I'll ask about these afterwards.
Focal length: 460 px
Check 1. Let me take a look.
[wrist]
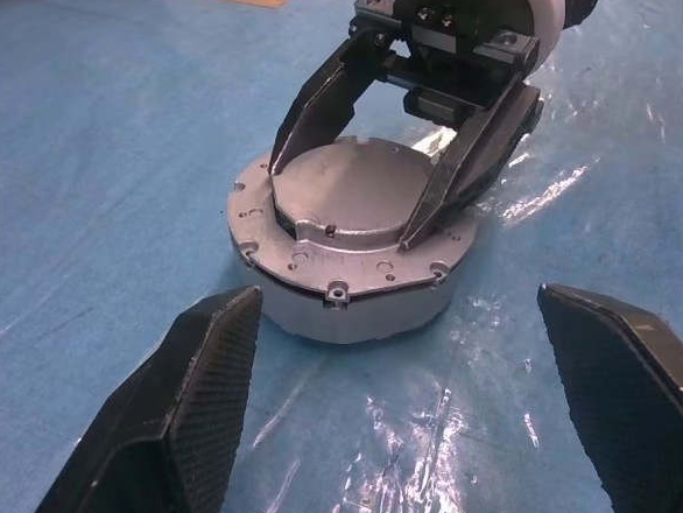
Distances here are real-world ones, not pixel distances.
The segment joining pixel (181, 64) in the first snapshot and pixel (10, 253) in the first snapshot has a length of 183 mm.
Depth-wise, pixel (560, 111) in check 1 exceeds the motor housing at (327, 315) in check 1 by 140 mm.
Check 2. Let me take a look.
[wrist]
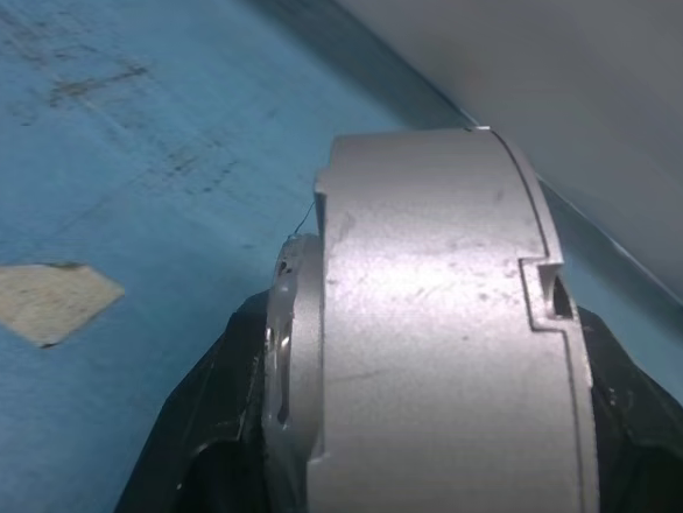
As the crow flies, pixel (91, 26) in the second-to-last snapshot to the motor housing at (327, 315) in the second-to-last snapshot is 351 mm.
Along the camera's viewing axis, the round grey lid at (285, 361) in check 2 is 67 mm out.
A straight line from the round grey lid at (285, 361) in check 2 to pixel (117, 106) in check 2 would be 145 mm long.
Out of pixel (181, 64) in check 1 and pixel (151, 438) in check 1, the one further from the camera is pixel (181, 64) in check 1.
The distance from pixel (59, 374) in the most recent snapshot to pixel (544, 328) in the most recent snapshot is 94 mm.
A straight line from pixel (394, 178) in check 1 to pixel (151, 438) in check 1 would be 137 mm long.
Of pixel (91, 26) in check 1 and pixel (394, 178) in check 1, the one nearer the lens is pixel (394, 178) in check 1.
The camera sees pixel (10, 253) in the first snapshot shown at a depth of 203 mm.
